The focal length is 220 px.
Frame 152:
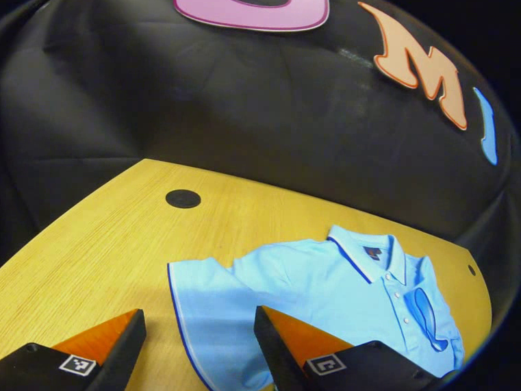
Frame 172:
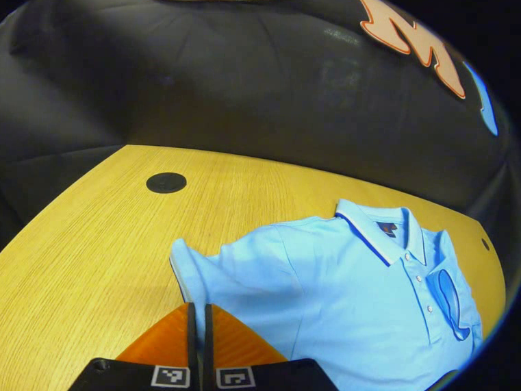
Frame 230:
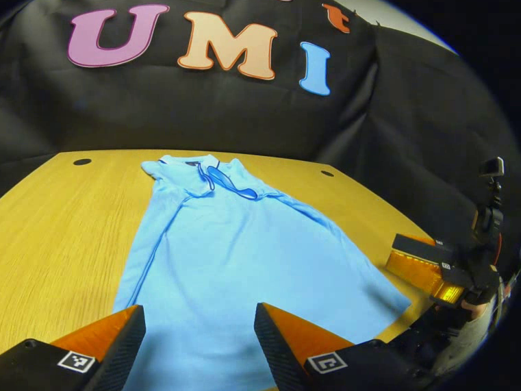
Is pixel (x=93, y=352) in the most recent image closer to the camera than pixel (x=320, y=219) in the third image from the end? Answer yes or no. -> Yes.
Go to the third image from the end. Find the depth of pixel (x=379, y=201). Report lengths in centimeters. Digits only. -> 44.4
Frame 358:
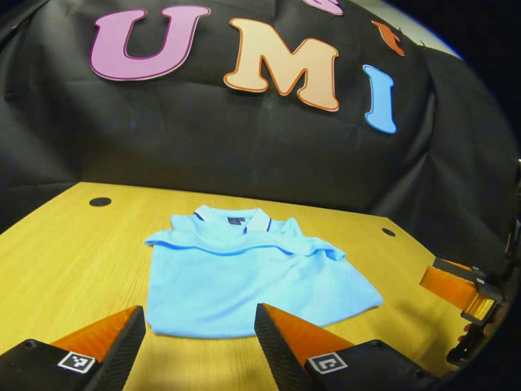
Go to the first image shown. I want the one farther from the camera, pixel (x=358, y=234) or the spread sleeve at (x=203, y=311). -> pixel (x=358, y=234)
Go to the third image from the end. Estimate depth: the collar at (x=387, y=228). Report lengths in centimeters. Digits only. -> 27.6
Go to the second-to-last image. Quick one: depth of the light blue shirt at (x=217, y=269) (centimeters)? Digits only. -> 23.1
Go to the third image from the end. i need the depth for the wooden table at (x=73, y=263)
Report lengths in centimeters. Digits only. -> 12.7
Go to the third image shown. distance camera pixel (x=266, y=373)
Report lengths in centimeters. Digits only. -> 12.3
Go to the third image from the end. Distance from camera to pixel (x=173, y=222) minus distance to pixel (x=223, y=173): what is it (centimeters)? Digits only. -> -11.8
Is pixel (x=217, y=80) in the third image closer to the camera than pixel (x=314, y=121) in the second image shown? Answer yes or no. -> No.
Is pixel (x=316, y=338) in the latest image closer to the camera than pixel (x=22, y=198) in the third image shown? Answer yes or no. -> Yes.
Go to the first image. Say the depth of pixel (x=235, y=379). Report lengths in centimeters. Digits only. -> 10.0
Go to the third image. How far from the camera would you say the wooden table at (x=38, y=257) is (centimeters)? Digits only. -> 15.0
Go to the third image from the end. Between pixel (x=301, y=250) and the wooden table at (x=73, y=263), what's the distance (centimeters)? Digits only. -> 21.1
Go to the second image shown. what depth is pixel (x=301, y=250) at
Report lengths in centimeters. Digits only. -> 20.2
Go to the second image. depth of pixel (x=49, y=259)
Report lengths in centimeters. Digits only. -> 11.9
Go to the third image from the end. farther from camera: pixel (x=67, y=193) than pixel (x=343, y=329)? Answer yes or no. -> Yes.
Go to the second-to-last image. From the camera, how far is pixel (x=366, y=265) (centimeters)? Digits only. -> 29.6
